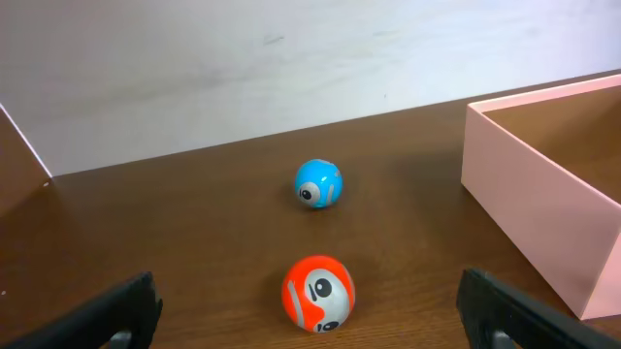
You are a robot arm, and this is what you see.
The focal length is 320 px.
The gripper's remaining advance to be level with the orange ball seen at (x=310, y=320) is 9 cm.
